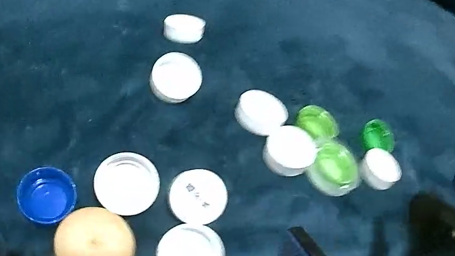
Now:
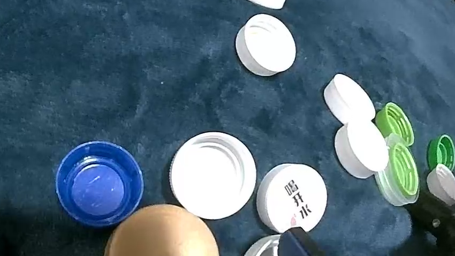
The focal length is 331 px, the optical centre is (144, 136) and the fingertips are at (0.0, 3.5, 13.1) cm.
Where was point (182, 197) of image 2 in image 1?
[103, 201]
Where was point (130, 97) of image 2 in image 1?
[66, 133]
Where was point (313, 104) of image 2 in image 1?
[221, 118]
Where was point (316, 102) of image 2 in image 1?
[224, 116]
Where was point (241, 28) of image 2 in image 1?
[152, 67]
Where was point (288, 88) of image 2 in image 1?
[197, 108]
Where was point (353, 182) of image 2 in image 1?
[262, 178]
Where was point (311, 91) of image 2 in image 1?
[220, 108]
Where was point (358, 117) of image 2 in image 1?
[268, 122]
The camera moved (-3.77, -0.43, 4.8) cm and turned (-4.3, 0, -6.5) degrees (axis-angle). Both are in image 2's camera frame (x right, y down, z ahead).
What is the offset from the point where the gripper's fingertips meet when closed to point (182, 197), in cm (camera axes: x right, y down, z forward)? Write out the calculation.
Same point in image 1: (103, 201)
Lens distortion: small
With the camera's turn undone = (103, 201) rotated by (4.3, 0, 6.5) degrees = (98, 171)
Shift in x = 98 - 182 = -84 px
Pixels from centre = 98 - 144 = -46 px
Depth = (focal length · move right - pixels from centre · move ahead) / shift = (331 · (-3.77) - (-46) · 4.8) / (-84) = (-1247.87 - (-220.8)) / (-84) = -1027.07 / (-84) = 12.2 cm
Right of the camera = (x - centre x) · depth / focal length = (182 - 144) · 12.2 / 331 = 1.4 cm
Down from the camera = (y - centre y) · depth / focal length = (197 - 136) · 12.2 / 331 = 2.2 cm
Offset = (right, down, depth) - fingertips = (1.4, 2.2, 12.2) - (0.0, 3.5, 13.1) = (1.4, -1.3, -0.9) cm
Is that point where the fingertips would close? maybe
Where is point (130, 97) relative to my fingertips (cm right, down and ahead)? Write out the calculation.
Same point in image 1: (66, 133)
Lens distortion: small
With the camera's turn undone = (66, 133) rotated by (4.3, 0, 6.5) degrees = (68, 99)
Shift in x = 68 - 130 = -62 px
Pixels from centre = 68 - 144 = -76 px
Depth = (focal length · move right - pixels from centre · move ahead) / shift = (331 · (-3.77) - (-76) · 4.8) / (-62) = (-1247.87 - (-364.8)) / (-62) = -883.07 / (-62) = 14.2 cm
Right of the camera = (x - centre x) · depth / focal length = (130 - 144) · 14.2 / 331 = -0.6 cm
Down from the camera = (y - centre y) · depth / focal length = (97 - 136) · 14.2 / 331 = -1.7 cm
Offset = (right, down, depth) - fingertips = (-0.6, -1.7, 14.2) - (0.0, 3.5, 13.1) = (-0.6, -5.2, 1.1) cm
Is that point where the fingertips would close? no
